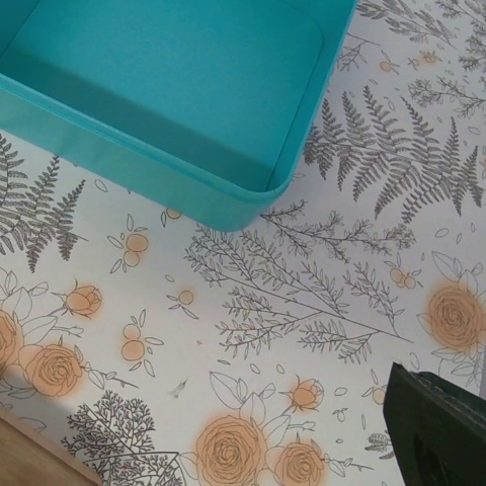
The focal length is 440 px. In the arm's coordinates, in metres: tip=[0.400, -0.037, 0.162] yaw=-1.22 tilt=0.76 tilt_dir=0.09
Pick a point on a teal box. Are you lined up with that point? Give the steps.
Teal box: pixel (162, 90)
Where the gripper would land, going straight down: (135, 387)
Gap right in the image ≈ 0.011 m
Gap up in the image ≈ 0.183 m
Image right, in the arm's axes = (cos(yaw), sin(yaw)) = (cos(-1.22), sin(-1.22)) = (0.344, -0.939)
Image up, in the arm's axes = (-sin(yaw), cos(yaw)) = (0.939, 0.344)
Move = gap right × image right + gap up × image up = 0.011 × (0.344, -0.939) + 0.183 × (0.939, 0.344) = (0.176, 0.053) m
Target = tip + move = (0.400, -0.037) + (0.176, 0.053) = (0.576, 0.016) m
Length of the move = √(0.176² + 0.053²) = 0.184 m
Lined up (within 0.02 m)? 0.184 ≥ 0.02, so no
